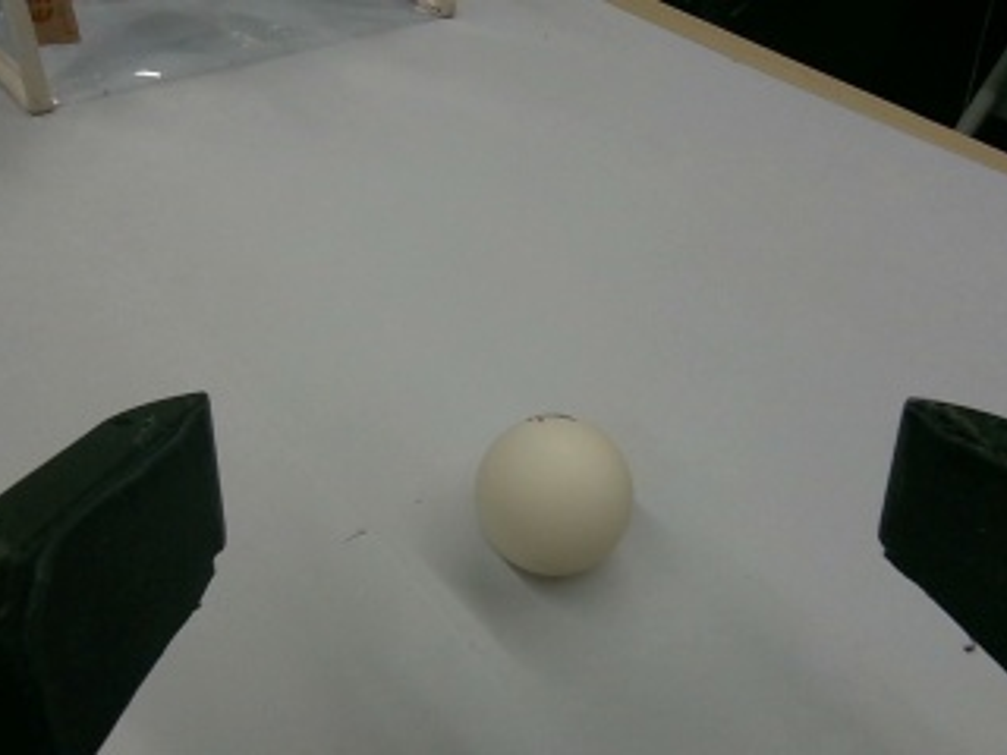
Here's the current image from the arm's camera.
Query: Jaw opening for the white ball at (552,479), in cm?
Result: about 3.7 centimeters
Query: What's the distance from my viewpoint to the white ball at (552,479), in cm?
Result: about 15.6 centimeters
